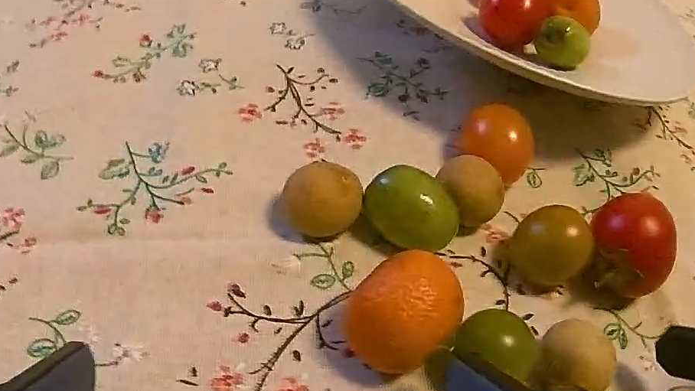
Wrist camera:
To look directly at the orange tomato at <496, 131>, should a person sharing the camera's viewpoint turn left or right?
Right.
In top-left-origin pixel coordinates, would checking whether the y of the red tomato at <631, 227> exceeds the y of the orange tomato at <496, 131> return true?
Yes.
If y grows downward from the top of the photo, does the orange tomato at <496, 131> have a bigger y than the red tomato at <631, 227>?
No.
